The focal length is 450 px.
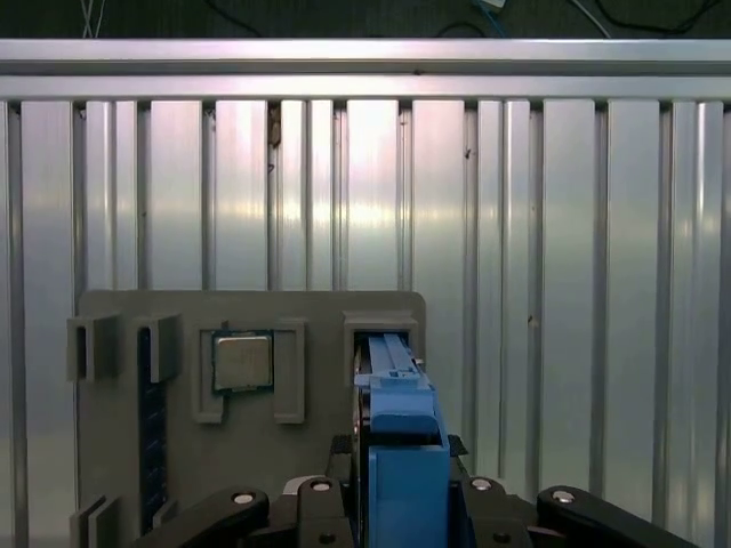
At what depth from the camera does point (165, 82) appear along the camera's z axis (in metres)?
0.27

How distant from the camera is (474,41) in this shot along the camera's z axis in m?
0.27

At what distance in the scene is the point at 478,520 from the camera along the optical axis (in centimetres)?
9.8

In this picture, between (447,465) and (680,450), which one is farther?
(680,450)

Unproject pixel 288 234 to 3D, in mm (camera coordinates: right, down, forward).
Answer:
(-46, -28, 276)

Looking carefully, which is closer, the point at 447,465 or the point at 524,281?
the point at 447,465

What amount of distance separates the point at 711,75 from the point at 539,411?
0.23 m

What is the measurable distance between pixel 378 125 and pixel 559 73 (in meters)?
0.12

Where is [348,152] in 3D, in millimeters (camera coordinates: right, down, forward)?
(-9, -78, 275)

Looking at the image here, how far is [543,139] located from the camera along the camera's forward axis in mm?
275

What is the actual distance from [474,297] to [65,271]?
9.92 inches

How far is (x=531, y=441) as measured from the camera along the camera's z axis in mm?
278

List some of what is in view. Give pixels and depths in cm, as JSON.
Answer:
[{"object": "memory stick", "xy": [145, 434], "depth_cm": 25.0}, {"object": "processor chip", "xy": [242, 361], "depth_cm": 26.0}]

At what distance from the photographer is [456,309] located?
0.28 metres

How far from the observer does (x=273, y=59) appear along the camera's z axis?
273 millimetres

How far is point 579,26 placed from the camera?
3.606ft

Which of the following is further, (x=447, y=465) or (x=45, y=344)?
(x=45, y=344)

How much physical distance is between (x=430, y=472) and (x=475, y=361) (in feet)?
0.55
